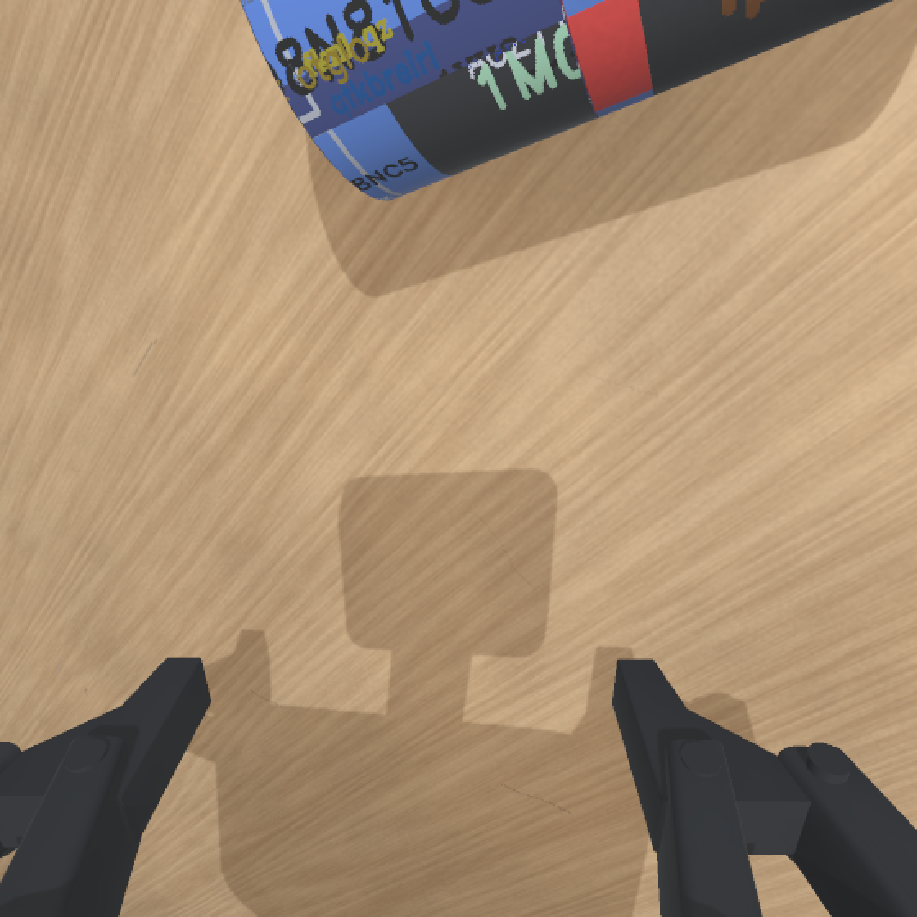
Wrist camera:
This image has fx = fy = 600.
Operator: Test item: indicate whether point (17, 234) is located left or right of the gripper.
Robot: left
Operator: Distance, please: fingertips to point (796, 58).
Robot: roughly 9.5 cm
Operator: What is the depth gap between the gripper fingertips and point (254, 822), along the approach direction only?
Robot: roughly 3.5 cm
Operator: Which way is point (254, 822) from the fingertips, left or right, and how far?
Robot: left: 4.7 cm
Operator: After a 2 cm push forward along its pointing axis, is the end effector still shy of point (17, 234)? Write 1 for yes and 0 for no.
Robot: 1
